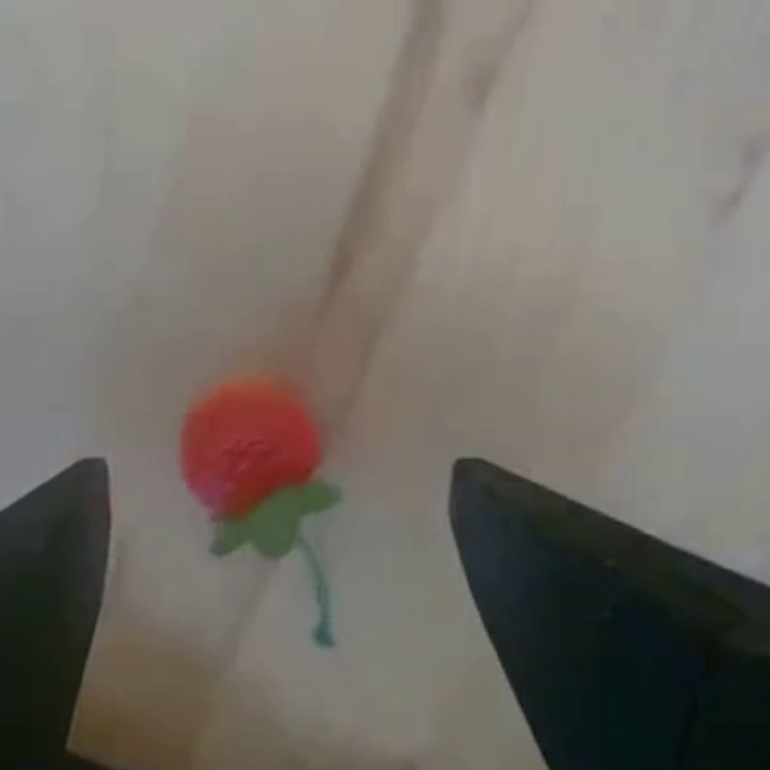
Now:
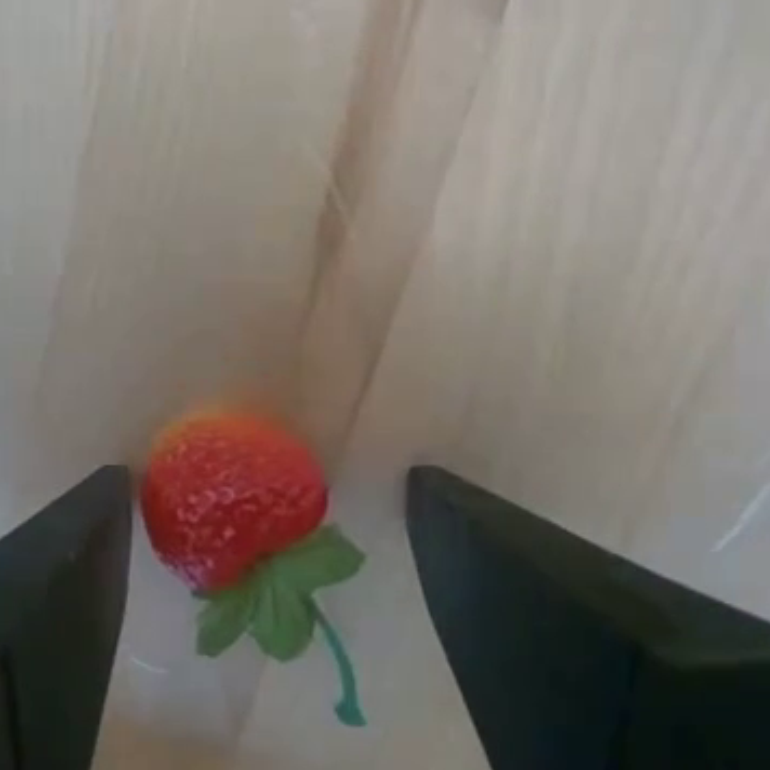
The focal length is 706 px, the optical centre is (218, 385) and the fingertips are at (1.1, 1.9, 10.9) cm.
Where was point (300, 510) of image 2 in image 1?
[299, 457]
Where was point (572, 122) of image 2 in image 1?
[531, 191]
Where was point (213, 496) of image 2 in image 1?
[232, 439]
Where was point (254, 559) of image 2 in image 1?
[259, 490]
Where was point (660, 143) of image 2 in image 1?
[598, 212]
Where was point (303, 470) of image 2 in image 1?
[304, 427]
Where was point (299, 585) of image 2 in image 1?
[290, 513]
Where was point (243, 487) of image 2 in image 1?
[257, 434]
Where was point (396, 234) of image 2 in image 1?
[393, 261]
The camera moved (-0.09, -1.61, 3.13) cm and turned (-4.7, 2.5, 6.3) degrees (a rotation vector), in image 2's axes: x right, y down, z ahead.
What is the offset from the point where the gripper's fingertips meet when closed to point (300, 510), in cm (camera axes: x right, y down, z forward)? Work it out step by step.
Same point in image 1: (299, 457)
Lens distortion: small
Without the rotation = (299, 457) rotated by (4.7, -2.5, -6.3) degrees = (272, 391)
Shift in y = 391 - 510 = -119 px
Pixels from centre = 391 - 385 = 6 px
Depth = (focal length * move down - pixels from centre * move ahead) / shift = (706 * (-1.61) - 6 * 3.13) / (-119) = (-1136.66 - 18.78) / (-119) = -1155.44 / (-119) = 9.7 cm
Right of the camera = (x - centre x) * depth / focal length = (300 - 218) * 9.7 / 706 = 1.1 cm
Down from the camera = (y - centre y) * depth / focal length = (510 - 385) * 9.7 / 706 = 1.7 cm
From the fingertips = (right, down, depth) - fingertips = (1.1, 1.7, 9.7) - (1.1, 1.9, 10.9) = (0.0, -0.2, -1.2) cm
If I closed now, would that point be between the fingertips? yes
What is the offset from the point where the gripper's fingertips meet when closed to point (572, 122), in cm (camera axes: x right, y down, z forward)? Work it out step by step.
Same point in image 1: (531, 191)
Lens distortion: small
Without the rotation = (531, 191) rotated by (4.7, -2.5, -6.3) degrees = (477, 99)
Shift in x = 477 - 572 = -95 px
Pixels from centre = 477 - 218 = 259 px
Depth = (focal length * move right - pixels from centre * move ahead) / shift = (706 * (-0.09) - 259 * 3.13) / (-95) = (-63.54 - 810.67) / (-95) = -874.21 / (-95) = 9.2 cm
Right of the camera = (x - centre x) * depth / focal length = (572 - 218) * 9.2 / 706 = 4.6 cm
Down from the camera = (y - centre y) * depth / focal length = (122 - 385) * 9.2 / 706 = -3.4 cm
From the fingertips = (right, down, depth) - fingertips = (4.6, -3.4, 9.2) - (1.1, 1.9, 10.9) = (3.5, -5.3, -1.7) cm
If I closed now, would that point be between the fingertips? no
